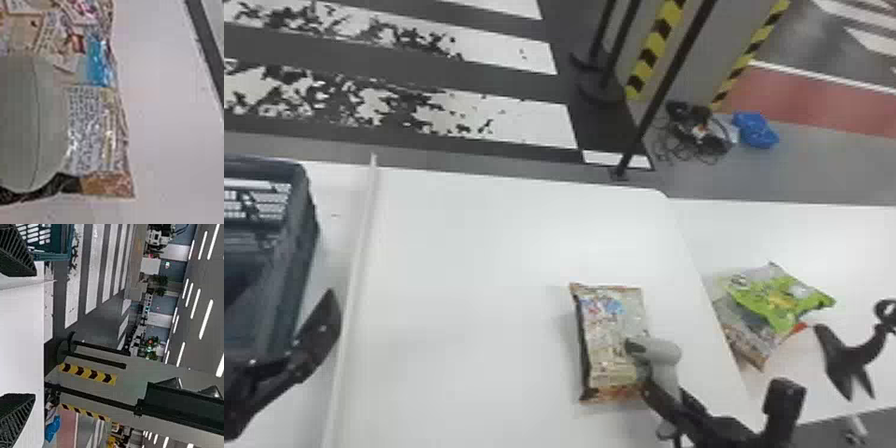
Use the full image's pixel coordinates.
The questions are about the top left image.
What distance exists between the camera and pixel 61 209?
0.983 feet

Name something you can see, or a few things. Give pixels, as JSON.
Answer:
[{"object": "scanner", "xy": [23, 122]}]

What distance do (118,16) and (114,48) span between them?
5.7 cm

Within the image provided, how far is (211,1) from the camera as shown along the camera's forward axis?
3.644m

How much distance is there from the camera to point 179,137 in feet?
1.592

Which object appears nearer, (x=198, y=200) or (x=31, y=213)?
(x=31, y=213)

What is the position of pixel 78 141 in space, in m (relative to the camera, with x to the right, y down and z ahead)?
(-0.022, 0.019, 0.264)

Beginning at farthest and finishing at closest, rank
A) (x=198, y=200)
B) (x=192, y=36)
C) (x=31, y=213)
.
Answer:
(x=192, y=36), (x=198, y=200), (x=31, y=213)

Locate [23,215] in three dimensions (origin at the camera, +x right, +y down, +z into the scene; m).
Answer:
(-0.059, 0.069, 0.271)

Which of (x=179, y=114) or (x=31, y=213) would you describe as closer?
(x=31, y=213)

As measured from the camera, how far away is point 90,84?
28.0 cm

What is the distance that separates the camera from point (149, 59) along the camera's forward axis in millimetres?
503

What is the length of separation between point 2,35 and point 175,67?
0.341 meters

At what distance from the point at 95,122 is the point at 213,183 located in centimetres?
27.5

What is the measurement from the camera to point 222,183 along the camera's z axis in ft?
1.728

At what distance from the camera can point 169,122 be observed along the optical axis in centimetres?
48.2

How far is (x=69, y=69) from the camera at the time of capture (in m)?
0.270

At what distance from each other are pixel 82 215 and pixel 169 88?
0.805 feet
